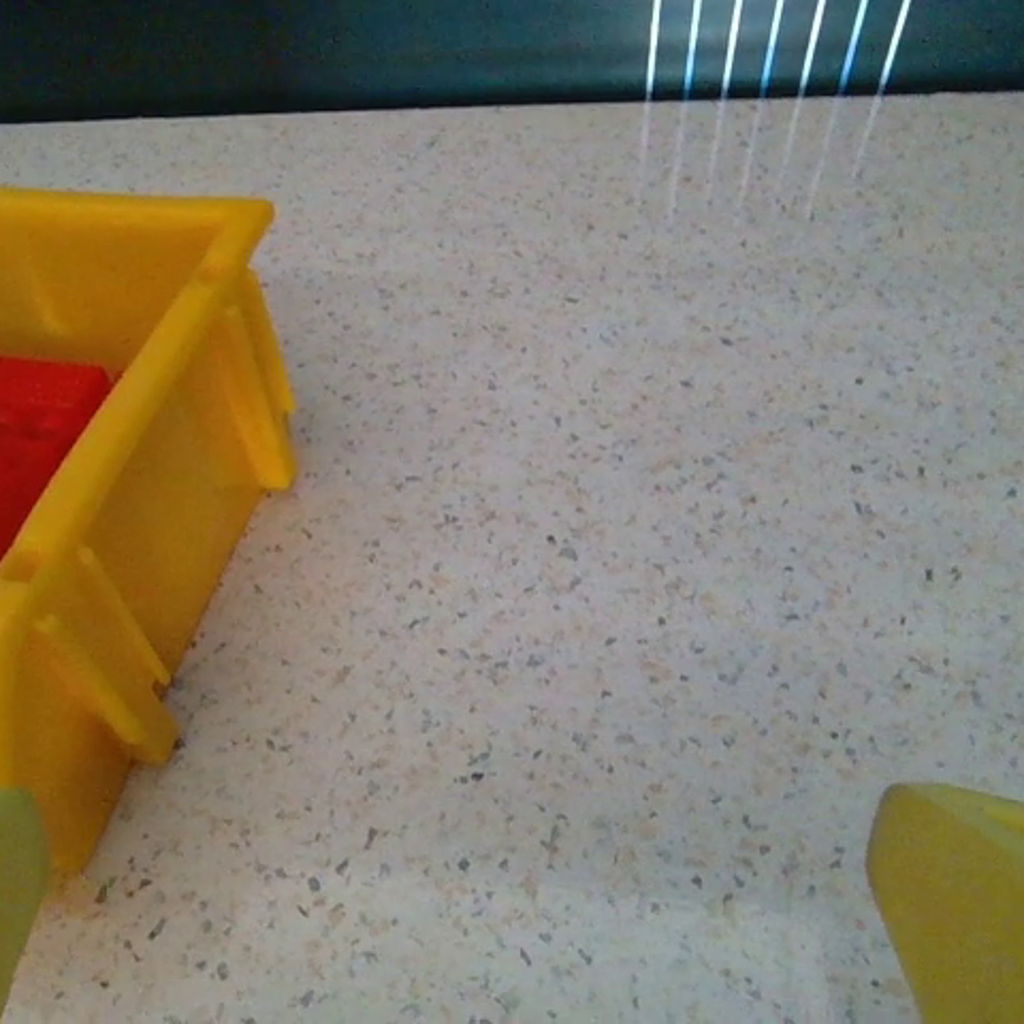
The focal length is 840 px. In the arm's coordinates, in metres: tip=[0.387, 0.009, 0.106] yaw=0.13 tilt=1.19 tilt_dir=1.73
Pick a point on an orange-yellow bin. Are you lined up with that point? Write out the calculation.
Orange-yellow bin: at (139, 534)
Going straight down, the gripper lands at: (485, 1017)
Gap right in the picture: about -0.071 m
Gap up in the picture: about 0.085 m
Picture right, in the arm's axes = (cos(yaw), sin(yaw)) = (cos(0.13), sin(0.13)) = (0.992, 0.130)
Picture up, in the arm's axes = (-sin(yaw), cos(yaw)) = (-0.130, 0.992)
Move = gap right * picture right + gap up * picture up = -0.071 * (0.992, 0.130) + 0.085 * (-0.130, 0.992) = (-0.081, 0.075) m
Target = tip + move = (0.387, 0.009) + (-0.081, 0.075) = (0.306, 0.084) m
Distance to move = sqrt((-0.081)^2 + 0.075^2) = 0.110 m
Lined up (within 0.02 m)? 0.110 >= 0.02, so no
